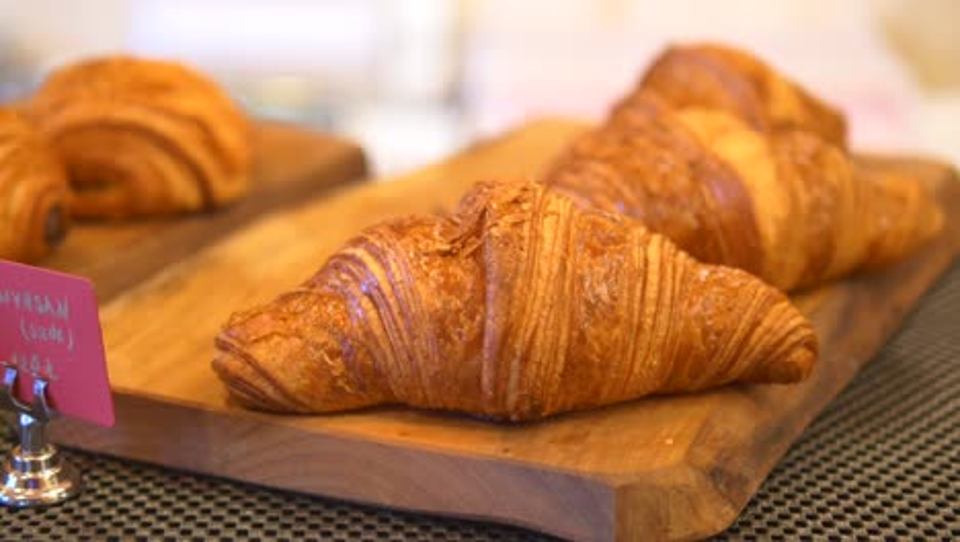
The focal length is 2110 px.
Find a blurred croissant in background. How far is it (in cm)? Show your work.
Location: (743, 173)
Endpoints: (600, 128), (932, 235)
Apparent span = √((932 - 600)² + (235 - 128)²) = 349 px
True span ≈ 12.1 cm
Depth = focal length · true span / apparent span = 2110 · 12.1 / 349 = 73.2 cm
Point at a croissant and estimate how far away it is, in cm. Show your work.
Location: (509, 319)
Endpoints: (218, 335), (792, 306)
Apparent span = √((792 - 218)² + (335 - 306)²) = 575 px
True span ≈ 17.2 cm
Depth = focal length · true span / apparent span = 2110 · 17.2 / 575 = 63.1 cm
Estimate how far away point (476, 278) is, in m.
0.63
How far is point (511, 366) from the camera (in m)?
0.62
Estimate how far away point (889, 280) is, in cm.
77.4
